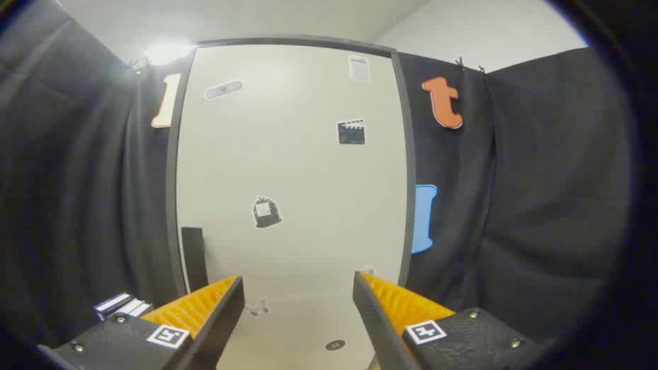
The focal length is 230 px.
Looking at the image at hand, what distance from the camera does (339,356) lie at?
37.7 centimetres

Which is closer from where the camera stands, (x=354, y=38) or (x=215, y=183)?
(x=215, y=183)

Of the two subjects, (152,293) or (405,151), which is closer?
(405,151)

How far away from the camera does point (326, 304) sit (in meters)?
0.368

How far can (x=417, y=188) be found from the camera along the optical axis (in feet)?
2.601

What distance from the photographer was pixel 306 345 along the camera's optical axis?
35.8 centimetres

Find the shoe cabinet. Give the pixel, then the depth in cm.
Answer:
(294, 206), 35.6 cm

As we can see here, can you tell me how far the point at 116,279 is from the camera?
0.546 metres

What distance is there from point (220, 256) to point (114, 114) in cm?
90.8

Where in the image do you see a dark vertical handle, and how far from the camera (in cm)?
[193,259], 28.7 cm

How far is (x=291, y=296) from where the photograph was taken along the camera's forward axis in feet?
1.152

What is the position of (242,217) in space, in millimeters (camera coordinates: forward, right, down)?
(332, -131, 58)

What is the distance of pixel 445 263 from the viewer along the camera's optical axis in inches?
31.46

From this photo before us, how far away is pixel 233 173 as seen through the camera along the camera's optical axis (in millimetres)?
330

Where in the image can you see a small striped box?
[118, 303]

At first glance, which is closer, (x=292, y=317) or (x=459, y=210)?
(x=292, y=317)

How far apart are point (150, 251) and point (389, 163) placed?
0.902 meters

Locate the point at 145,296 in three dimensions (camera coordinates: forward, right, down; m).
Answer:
(0.635, -0.759, 0.551)

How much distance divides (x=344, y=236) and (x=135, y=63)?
1.317m

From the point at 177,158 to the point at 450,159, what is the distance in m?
0.861
